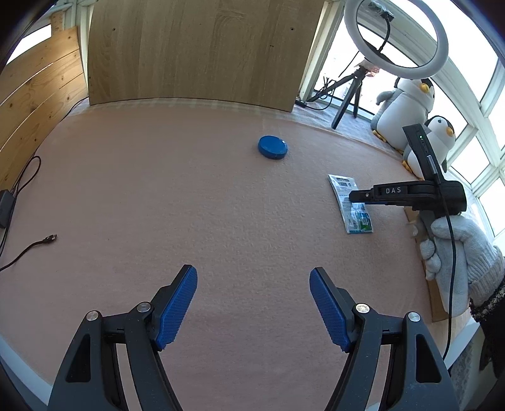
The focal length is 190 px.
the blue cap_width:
4.8 cm
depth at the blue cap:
30.1 cm
